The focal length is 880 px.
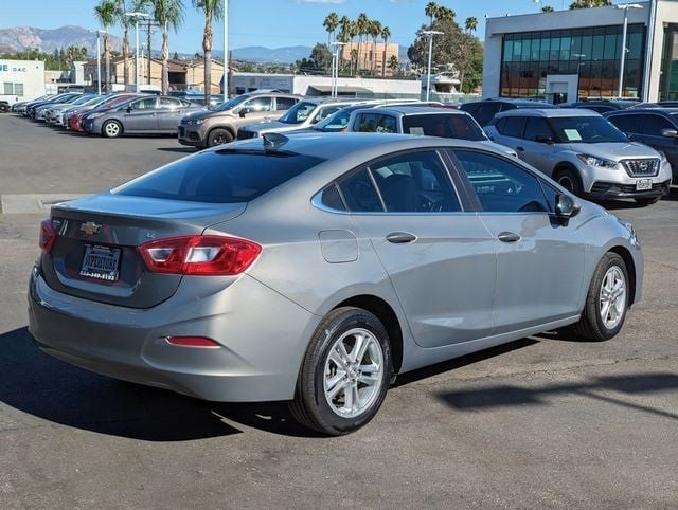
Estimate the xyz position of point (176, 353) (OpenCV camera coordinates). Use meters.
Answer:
(-0.78, 0.48, 4.24)

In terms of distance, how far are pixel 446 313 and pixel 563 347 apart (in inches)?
69.0

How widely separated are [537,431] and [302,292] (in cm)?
160

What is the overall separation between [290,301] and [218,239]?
467 millimetres

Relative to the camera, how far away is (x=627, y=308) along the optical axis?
7.02 metres

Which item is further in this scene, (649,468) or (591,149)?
(591,149)

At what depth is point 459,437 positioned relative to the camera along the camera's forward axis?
480cm

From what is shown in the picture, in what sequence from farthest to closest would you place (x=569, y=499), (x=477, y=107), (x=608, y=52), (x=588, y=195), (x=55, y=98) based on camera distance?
(x=608, y=52), (x=55, y=98), (x=477, y=107), (x=588, y=195), (x=569, y=499)

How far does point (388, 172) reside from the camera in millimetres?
5195

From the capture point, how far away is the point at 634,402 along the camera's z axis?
543 centimetres

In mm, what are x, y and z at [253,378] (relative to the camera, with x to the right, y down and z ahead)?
(-418, 605, 4320)

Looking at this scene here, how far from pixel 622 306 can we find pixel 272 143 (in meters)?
3.20

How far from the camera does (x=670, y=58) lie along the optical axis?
60156 millimetres

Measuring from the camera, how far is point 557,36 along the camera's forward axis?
217ft

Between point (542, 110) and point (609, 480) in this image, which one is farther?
point (542, 110)

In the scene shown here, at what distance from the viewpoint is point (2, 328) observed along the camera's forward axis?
22.5 feet

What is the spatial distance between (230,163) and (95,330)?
139 cm

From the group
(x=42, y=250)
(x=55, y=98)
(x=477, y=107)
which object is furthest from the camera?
(x=55, y=98)

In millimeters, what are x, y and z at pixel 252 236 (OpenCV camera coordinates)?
(-428, -92, 4363)

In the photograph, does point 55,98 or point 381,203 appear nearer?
point 381,203

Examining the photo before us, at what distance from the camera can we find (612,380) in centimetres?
586

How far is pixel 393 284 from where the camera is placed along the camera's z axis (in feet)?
16.0

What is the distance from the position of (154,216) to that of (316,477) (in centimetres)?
153
